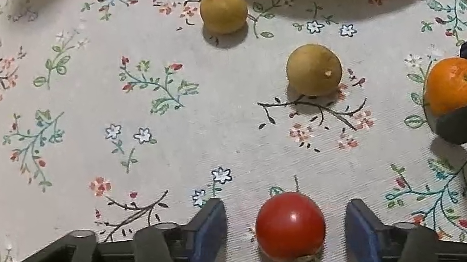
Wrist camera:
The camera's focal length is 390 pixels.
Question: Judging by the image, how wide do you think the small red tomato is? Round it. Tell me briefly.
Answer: 3cm wide.

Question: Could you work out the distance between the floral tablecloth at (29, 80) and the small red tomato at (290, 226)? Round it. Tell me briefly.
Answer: They're about 19cm apart.

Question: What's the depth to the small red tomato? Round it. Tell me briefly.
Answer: The small red tomato sits about 14cm away.

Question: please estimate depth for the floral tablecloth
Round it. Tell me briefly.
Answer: 21cm.

